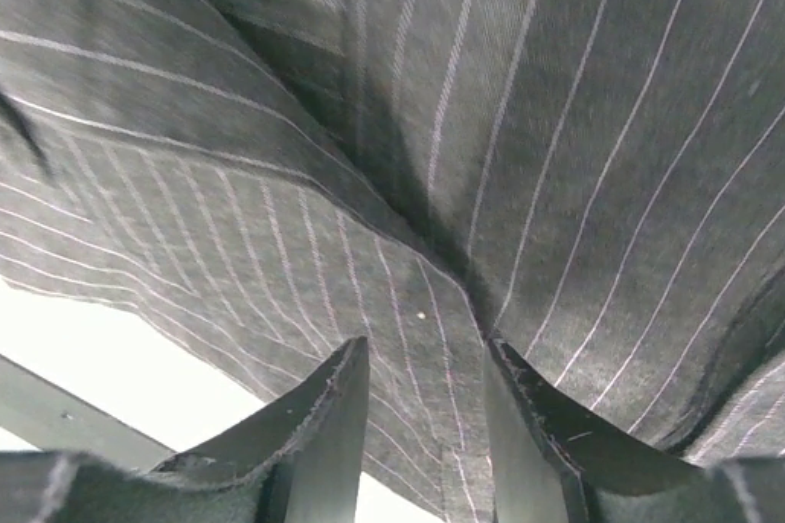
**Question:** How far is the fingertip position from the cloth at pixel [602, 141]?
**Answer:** 6.5 centimeters, roughly.

